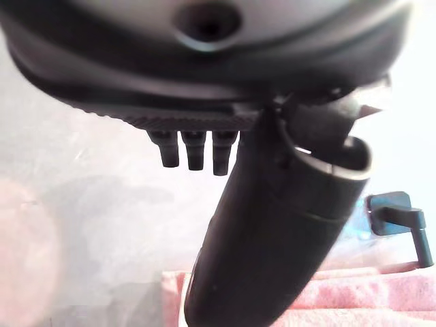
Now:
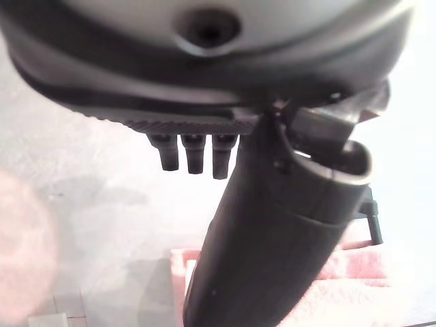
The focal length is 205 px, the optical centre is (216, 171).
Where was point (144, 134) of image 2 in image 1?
moved
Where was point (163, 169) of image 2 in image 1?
moved
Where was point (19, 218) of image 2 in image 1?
out of view
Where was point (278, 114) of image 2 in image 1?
on the gripper
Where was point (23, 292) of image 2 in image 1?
out of view
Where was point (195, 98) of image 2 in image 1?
moved
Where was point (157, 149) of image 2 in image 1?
moved
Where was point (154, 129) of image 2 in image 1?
moved
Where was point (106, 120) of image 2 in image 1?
moved
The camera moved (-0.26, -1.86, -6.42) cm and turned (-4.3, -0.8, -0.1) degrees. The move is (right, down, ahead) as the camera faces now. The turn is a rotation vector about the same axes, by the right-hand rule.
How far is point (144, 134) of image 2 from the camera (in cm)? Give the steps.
Same point in image 1: it moved, so can't triangulate
Depth by eye ≈ 5.6 cm
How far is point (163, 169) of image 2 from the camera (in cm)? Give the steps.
Same point in image 1: it moved, so can't triangulate
Depth by eye ≈ 5.9 cm
